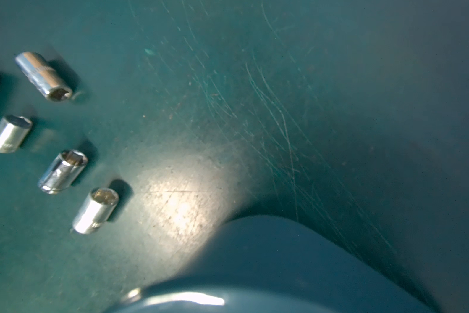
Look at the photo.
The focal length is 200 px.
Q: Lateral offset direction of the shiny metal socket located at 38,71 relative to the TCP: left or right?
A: left
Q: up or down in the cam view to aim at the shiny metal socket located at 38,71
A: up
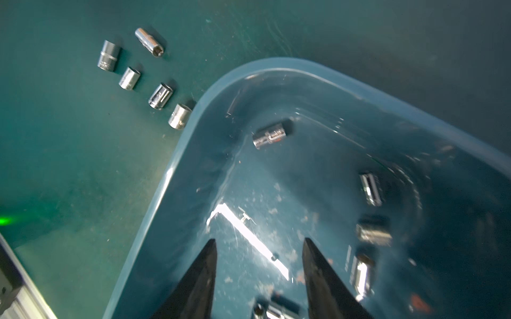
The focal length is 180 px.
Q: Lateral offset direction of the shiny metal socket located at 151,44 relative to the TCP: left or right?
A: left
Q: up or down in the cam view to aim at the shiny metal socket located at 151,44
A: up
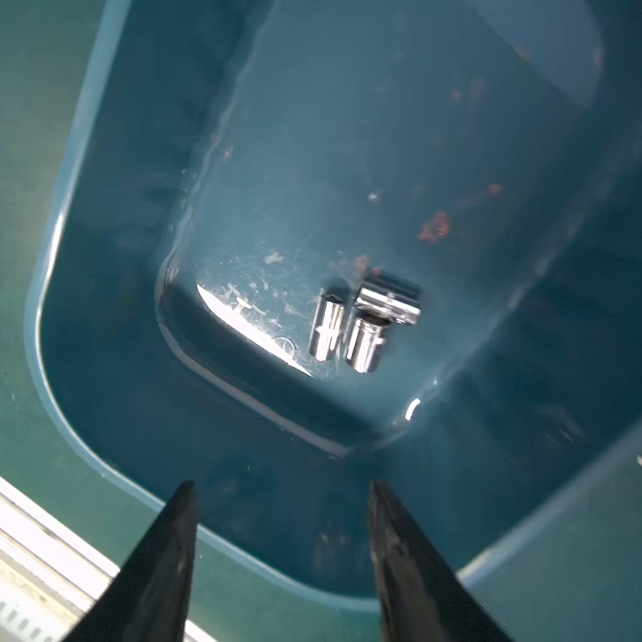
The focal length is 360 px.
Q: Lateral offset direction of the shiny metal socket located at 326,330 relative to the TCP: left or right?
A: right
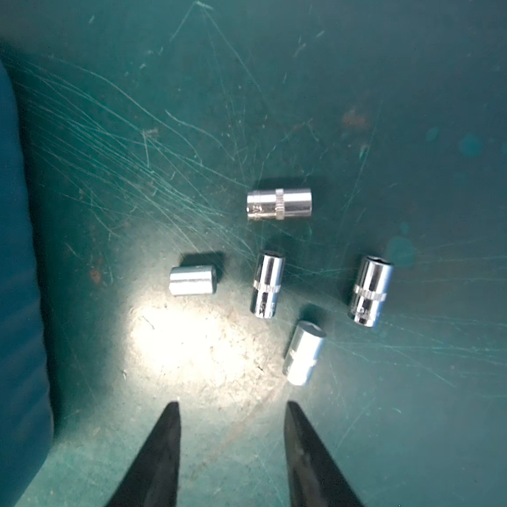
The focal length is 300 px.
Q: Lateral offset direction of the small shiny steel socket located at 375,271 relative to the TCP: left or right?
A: right
